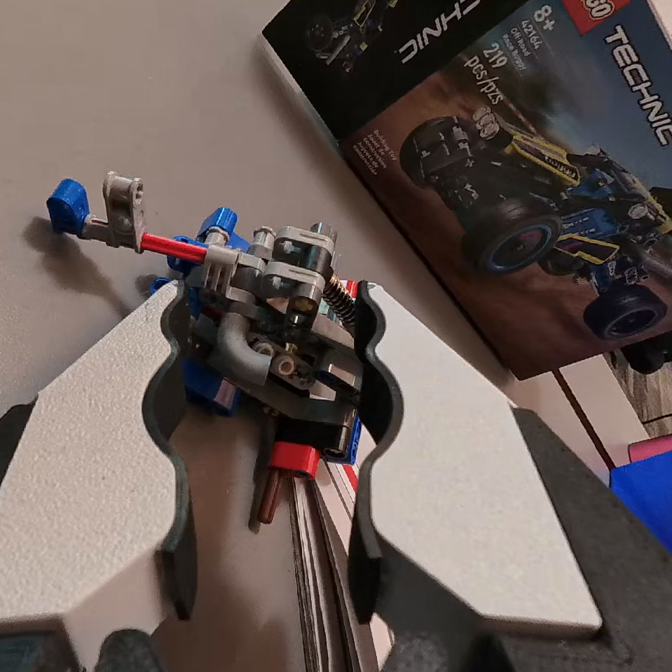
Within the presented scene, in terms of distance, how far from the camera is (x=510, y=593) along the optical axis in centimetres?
6.8

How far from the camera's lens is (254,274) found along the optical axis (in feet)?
0.50

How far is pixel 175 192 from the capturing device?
194mm

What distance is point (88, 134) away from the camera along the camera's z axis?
0.562ft

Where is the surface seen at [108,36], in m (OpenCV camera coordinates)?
(-0.084, -0.109, 0.196)

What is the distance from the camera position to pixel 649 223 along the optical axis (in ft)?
0.98

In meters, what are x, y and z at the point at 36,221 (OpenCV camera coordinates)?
(-0.082, -0.031, 0.144)

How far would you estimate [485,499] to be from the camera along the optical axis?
7.9cm

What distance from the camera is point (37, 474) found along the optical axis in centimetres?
7.5

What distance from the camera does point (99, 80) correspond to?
18.4cm

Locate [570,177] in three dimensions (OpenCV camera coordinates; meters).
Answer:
(0.112, -0.078, 0.292)

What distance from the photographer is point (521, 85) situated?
0.27m
